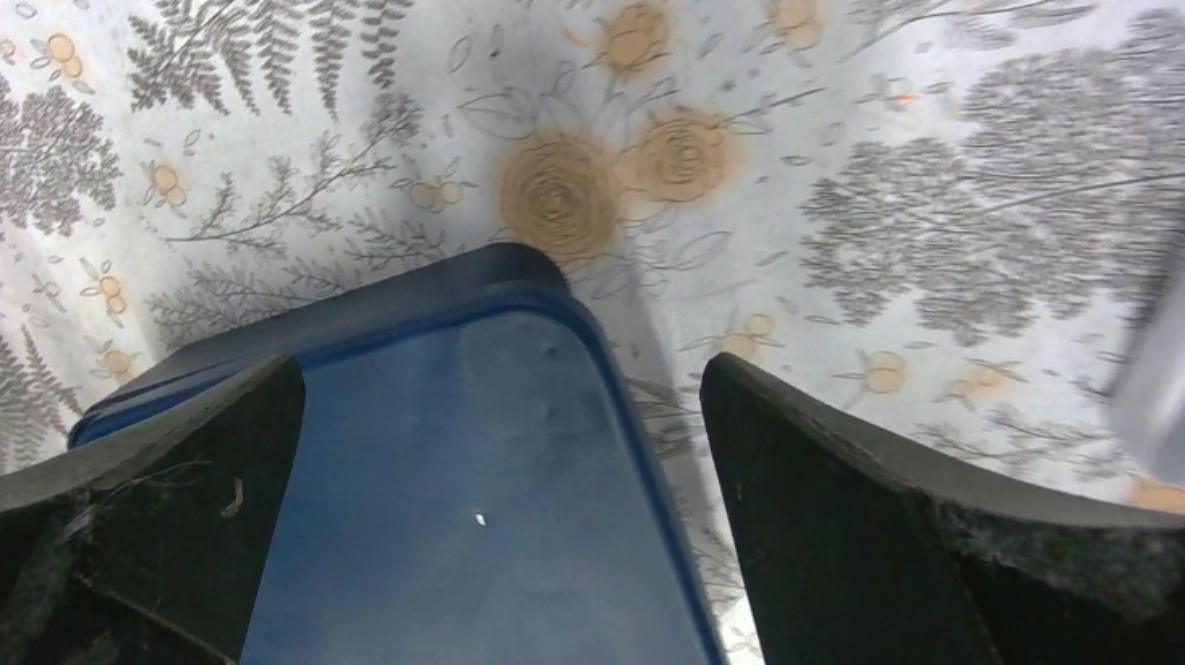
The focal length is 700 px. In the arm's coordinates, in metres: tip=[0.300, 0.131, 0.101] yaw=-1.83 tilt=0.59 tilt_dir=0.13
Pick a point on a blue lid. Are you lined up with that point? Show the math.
Blue lid: at (476, 544)
Where the gripper would land: (534, 314)
Offset right in the picture ≈ -0.017 m
Offset up in the picture ≈ -0.076 m
Picture right, in the arm's axes = (cos(yaw), sin(yaw)) = (cos(-1.83), sin(-1.83)) = (-0.256, -0.967)
Picture up, in the arm's axes = (-sin(yaw), cos(yaw)) = (0.967, -0.256)
Move = offset right × picture right + offset up × picture up = -0.017 × (-0.256, -0.967) + (-0.076) × (0.967, -0.256) = (-0.069, 0.036) m
Target = tip + move = (0.300, 0.131) + (-0.069, 0.036) = (0.231, 0.167) m
Length of the move = √((-0.069)² + 0.036²) = 0.078 m
Lined up (within 0.02 m)? 0.078 ≥ 0.02, so no
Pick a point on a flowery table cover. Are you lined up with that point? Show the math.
Flowery table cover: at (191, 105)
Where the gripper would land: (534, 314)
Offset right in the picture ≈ -0.142 m
Offset up in the picture ≈ 0.045 m
Picture right, in the arm's axes = (cos(yaw), sin(yaw)) = (cos(-1.83), sin(-1.83)) = (-0.256, -0.967)
Picture up, in the arm's axes = (-sin(yaw), cos(yaw)) = (0.967, -0.256)
Move = offset right × picture right + offset up × picture up = -0.142 × (-0.256, -0.967) + 0.045 × (0.967, -0.256) = (0.080, 0.126) m
Target = tip + move = (0.300, 0.131) + (0.080, 0.126) = (0.380, 0.257) m
Length of the move = √(0.080² + 0.126²) = 0.149 m
Lined up (within 0.02 m)? 0.149 ≥ 0.02, so no
